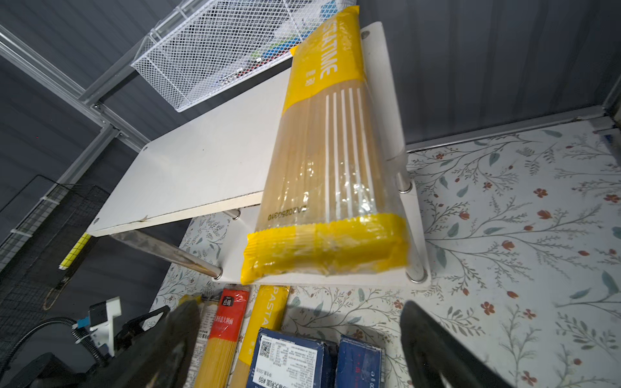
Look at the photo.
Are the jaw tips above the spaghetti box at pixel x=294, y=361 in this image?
yes
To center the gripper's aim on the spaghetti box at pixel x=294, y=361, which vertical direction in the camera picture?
down
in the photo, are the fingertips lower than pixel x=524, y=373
no
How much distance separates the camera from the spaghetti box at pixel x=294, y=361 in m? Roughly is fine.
about 0.36 metres
